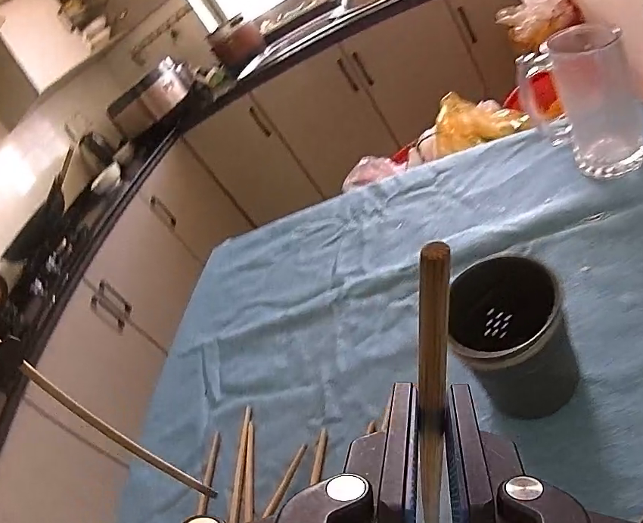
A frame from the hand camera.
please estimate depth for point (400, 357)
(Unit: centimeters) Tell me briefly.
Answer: The range from the camera to point (400, 357) is 41.6 centimeters.
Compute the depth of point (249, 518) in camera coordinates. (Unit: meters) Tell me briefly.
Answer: From the lens, point (249, 518) is about 0.377 meters away.
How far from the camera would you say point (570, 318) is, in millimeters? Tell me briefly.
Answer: The camera sees point (570, 318) at a depth of 338 millimeters.
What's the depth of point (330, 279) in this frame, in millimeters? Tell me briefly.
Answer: From the viewpoint of this photo, point (330, 279) is 557 millimeters away.
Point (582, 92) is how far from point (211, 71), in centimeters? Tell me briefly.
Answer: The straight-line distance between point (211, 71) and point (582, 92) is 191.8 centimeters.
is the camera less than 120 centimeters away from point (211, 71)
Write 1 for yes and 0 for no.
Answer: 0
